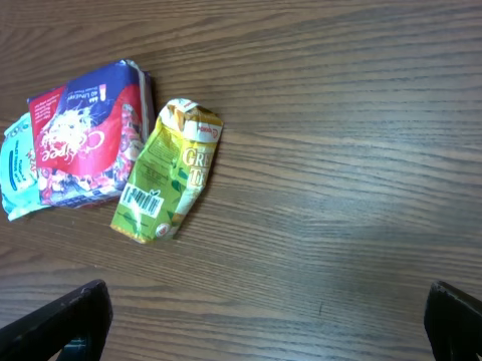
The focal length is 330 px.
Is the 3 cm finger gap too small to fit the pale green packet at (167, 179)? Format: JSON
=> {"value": true}
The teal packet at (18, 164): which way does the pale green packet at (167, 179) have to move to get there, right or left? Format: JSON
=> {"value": "left"}
